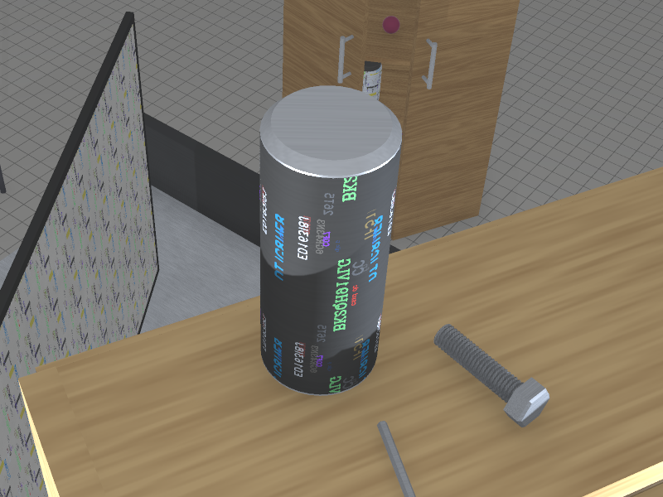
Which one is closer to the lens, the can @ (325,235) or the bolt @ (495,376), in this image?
the can
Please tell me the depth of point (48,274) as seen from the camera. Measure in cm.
85.1cm
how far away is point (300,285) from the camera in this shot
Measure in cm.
41.5cm
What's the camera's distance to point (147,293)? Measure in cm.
123.9cm
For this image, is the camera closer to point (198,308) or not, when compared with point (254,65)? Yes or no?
yes
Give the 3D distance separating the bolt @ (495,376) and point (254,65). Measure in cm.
285.8cm
